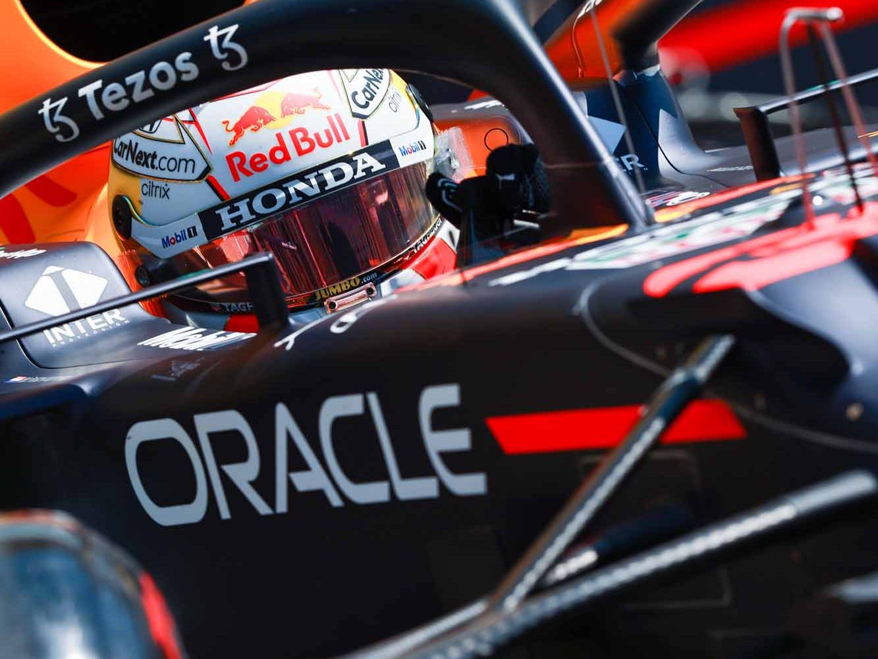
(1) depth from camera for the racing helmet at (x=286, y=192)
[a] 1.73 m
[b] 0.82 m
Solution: [a]
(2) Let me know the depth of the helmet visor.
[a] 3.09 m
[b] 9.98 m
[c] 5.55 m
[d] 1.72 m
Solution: [d]
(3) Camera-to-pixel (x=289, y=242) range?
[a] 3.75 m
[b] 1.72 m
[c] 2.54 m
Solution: [b]
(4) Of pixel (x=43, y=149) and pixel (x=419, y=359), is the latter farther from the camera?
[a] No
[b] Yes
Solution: [a]
